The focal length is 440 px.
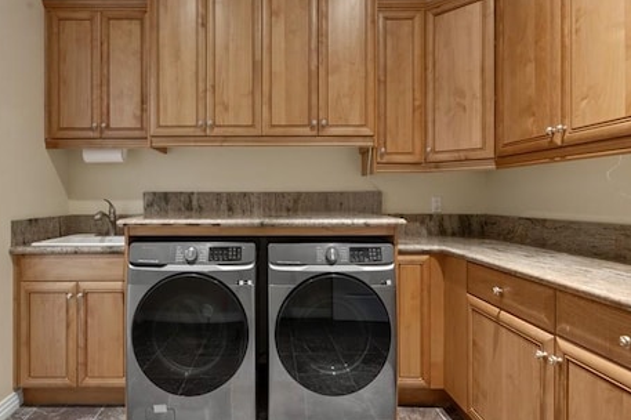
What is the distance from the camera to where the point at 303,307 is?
2.22m

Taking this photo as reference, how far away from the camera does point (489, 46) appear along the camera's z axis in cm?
256

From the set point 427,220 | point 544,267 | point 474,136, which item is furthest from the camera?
point 427,220

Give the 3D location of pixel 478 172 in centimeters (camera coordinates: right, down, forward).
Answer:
(114, -28, 328)

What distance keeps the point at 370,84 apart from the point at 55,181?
6.95ft

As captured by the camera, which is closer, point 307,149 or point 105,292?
point 105,292

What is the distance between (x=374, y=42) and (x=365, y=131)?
0.53 m

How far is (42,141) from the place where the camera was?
260 cm

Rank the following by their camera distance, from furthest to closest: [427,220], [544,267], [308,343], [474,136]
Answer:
[427,220] > [474,136] > [308,343] > [544,267]

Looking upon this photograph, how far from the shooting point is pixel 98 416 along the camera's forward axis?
7.65 feet

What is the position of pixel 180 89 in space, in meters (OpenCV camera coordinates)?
(-0.80, -0.71, 2.52)

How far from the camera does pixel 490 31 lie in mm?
2549

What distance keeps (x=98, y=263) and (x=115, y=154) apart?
2.67ft

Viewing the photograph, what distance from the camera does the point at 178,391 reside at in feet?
7.13

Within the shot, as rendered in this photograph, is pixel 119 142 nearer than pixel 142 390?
No

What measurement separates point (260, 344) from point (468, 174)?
6.07 feet

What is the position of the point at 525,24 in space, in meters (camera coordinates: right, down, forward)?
(1.00, -0.90, 2.24)

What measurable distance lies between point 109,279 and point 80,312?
234 millimetres

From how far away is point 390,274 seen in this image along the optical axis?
225cm

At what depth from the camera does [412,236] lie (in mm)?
3098

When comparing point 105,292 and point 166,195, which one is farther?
point 166,195

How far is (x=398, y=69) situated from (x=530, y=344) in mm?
1767

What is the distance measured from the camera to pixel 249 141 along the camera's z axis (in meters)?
2.61
